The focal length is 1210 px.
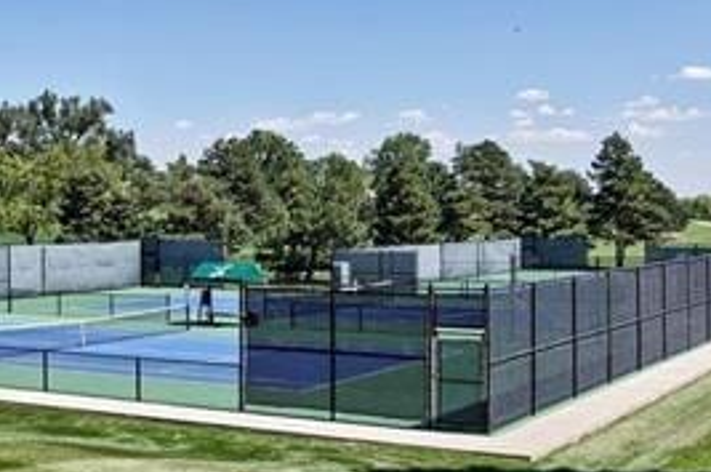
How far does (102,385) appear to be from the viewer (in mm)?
27940

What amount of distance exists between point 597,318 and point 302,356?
7.33m

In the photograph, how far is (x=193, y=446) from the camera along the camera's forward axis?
2125 centimetres

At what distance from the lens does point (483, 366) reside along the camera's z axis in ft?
77.6

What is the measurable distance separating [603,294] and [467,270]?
127 ft

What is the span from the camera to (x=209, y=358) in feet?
115

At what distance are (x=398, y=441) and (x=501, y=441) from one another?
190cm

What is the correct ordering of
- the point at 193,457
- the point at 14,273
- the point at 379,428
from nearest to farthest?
the point at 193,457, the point at 379,428, the point at 14,273

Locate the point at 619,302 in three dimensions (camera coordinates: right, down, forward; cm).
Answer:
(645, 164, 3116)

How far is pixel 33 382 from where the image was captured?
93.6ft

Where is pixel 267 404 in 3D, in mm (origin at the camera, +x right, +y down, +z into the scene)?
(-1857, 3511, 25430)

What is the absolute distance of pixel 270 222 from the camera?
260ft

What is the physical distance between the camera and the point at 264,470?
18.7 m

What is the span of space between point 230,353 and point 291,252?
3834 centimetres

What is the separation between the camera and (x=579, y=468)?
2060 cm

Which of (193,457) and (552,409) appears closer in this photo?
(193,457)

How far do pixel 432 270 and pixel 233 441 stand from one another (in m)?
42.4

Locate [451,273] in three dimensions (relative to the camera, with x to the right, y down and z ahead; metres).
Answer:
(5.05, 2.00, 66.59)

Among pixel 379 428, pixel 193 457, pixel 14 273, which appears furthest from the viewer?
pixel 14 273

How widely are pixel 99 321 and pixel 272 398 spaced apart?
65.1 ft

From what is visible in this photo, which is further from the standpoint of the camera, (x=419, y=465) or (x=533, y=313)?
(x=533, y=313)

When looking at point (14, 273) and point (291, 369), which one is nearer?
point (291, 369)

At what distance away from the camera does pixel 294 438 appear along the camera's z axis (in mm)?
22404
